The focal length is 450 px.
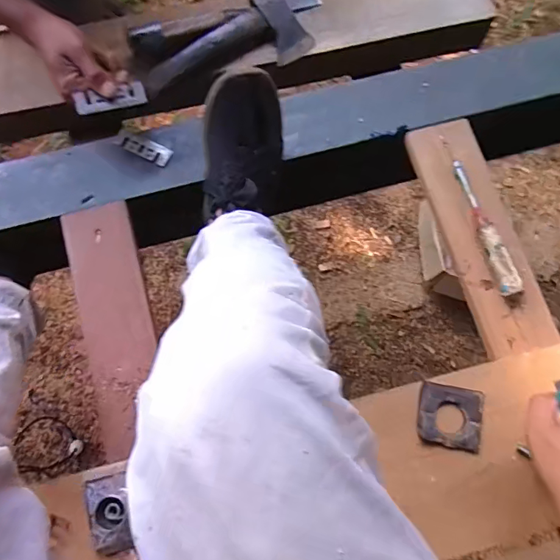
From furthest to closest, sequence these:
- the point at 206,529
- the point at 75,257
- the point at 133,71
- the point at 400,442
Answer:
the point at 133,71, the point at 75,257, the point at 400,442, the point at 206,529

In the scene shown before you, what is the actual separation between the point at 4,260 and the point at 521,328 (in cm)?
73.8

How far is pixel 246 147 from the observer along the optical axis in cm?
55.3

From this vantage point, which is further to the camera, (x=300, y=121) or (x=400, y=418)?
(x=300, y=121)

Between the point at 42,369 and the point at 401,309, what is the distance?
47.49 inches

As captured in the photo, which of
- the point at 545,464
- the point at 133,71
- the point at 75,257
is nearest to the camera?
the point at 545,464

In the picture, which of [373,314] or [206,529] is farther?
[373,314]

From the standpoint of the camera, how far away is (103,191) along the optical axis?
625 mm

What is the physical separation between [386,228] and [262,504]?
1.503 meters

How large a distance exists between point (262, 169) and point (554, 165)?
1598mm

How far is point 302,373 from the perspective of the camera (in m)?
0.240

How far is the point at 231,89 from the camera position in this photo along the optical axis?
52.1 centimetres

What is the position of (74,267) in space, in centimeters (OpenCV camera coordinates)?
(-27.6, -1.7, 59.3)

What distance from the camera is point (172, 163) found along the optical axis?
63.2 cm

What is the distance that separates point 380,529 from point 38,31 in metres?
0.603

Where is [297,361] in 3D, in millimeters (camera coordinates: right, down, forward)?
(9, 43, 240)

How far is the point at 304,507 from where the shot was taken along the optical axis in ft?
0.731

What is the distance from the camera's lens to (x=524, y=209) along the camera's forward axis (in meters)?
1.644

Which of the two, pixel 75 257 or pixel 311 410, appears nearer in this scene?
pixel 311 410

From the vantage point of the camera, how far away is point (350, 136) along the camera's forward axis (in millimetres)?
649

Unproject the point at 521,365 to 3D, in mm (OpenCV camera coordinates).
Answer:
(299, 107, 568)

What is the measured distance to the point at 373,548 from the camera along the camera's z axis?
0.816ft

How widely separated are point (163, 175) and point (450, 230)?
0.406 meters
